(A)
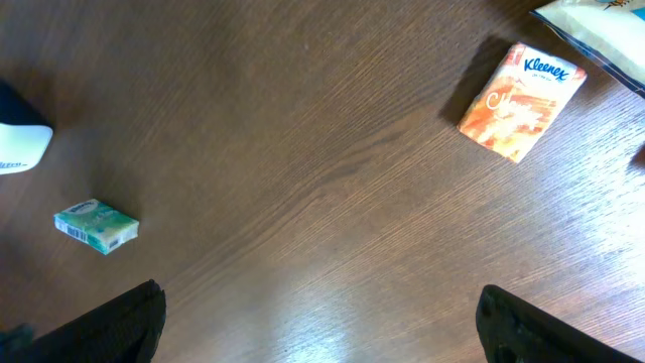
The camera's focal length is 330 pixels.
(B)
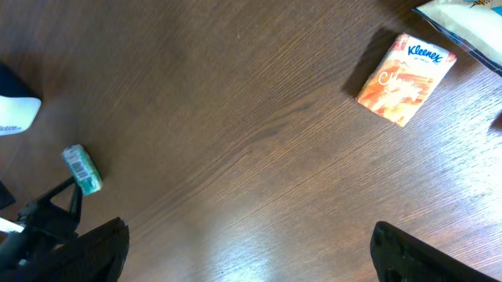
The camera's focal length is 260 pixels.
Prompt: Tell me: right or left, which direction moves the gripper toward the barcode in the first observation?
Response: Left

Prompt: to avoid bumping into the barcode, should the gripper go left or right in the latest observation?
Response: Right

